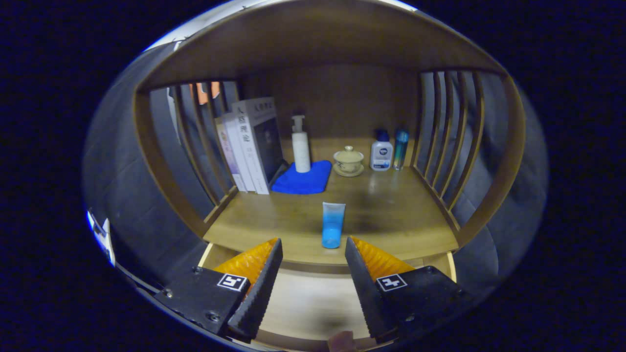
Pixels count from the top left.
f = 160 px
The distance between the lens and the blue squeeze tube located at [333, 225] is 0.255 meters.
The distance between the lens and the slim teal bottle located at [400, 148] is 0.412 meters.
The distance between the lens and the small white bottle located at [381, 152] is 0.413 meters.
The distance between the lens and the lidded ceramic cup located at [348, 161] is 0.399 meters.
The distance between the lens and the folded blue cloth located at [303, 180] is 0.409 meters.
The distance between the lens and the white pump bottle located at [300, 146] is 0.414 meters.
